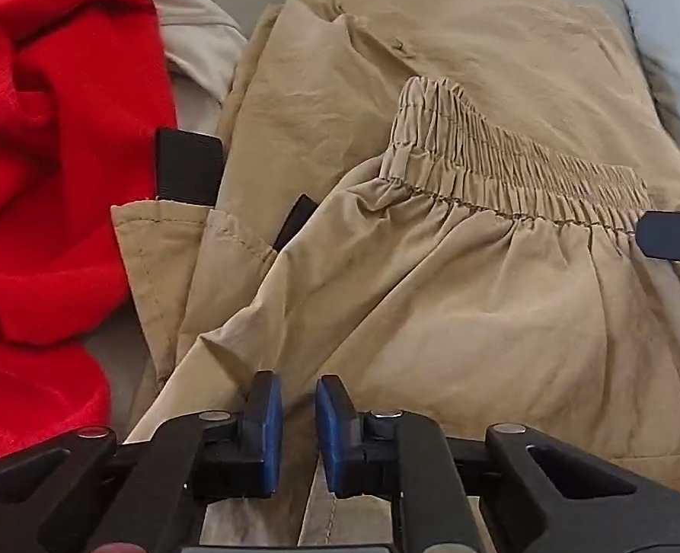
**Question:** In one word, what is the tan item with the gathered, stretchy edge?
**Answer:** Trousers

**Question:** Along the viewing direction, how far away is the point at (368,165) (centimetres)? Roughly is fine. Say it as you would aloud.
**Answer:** nineteen centimetres

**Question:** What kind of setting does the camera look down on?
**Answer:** A loose pile of clothes

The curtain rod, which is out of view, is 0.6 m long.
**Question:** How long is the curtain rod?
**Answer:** The curtain rod is 0.6 m long.

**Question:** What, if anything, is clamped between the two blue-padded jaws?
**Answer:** Nothing, the jaws are apart

